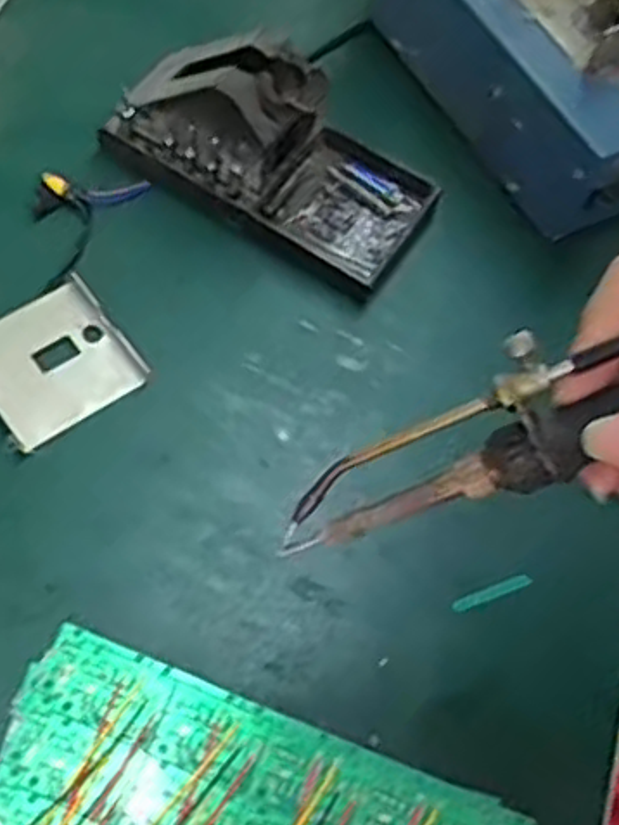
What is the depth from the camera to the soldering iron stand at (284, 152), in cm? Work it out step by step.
Opposite edges: (151, 69), (414, 242)
True size parallel to the image plane ~ 15.3 cm
Size in the image = sqrt((414 - 151)**2 + (242 - 69)**2) = 315 px
Focal length ~ 1000 px
Distance from the camera = focal length * true size / size in the image = 1000 * 15.3 / 315 = 48.6 cm
